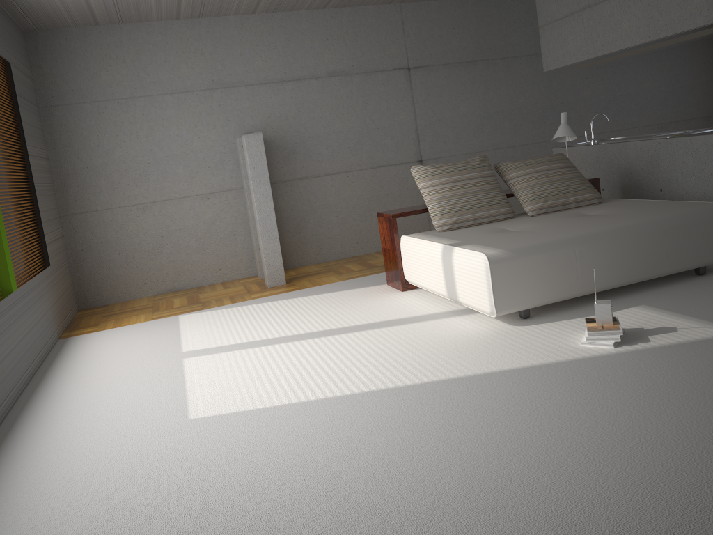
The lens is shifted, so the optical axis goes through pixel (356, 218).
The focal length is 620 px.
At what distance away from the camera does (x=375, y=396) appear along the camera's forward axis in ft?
10.8

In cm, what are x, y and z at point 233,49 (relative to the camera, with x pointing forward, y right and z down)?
(739, -147, -202)

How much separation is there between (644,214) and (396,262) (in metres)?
2.10

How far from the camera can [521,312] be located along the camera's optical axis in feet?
14.0

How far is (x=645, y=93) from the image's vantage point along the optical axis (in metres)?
9.19

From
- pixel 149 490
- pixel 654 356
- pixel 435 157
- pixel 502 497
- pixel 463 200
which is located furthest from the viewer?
pixel 435 157

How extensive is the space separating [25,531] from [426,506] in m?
1.60

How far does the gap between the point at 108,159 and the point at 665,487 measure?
6.47 m

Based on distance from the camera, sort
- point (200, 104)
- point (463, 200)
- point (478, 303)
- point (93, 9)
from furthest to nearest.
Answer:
1. point (200, 104)
2. point (93, 9)
3. point (463, 200)
4. point (478, 303)

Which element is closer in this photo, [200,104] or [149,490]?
[149,490]

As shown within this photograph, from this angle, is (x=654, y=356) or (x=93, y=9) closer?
(x=654, y=356)

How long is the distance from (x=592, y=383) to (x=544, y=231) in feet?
5.69

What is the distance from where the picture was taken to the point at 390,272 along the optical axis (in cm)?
582

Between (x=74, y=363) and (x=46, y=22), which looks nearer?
(x=74, y=363)

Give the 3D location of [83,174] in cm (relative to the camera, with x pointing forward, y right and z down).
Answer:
(697, -309, -49)

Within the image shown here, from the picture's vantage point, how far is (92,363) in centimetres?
473

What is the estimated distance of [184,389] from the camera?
3845 mm

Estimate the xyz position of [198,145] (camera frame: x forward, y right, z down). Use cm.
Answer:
(732, -188, -87)

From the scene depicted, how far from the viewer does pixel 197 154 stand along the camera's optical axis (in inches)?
288

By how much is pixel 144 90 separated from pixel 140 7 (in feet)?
3.29

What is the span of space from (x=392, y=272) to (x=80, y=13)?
4180 millimetres

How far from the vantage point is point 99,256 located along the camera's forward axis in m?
7.07

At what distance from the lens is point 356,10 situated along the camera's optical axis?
781cm
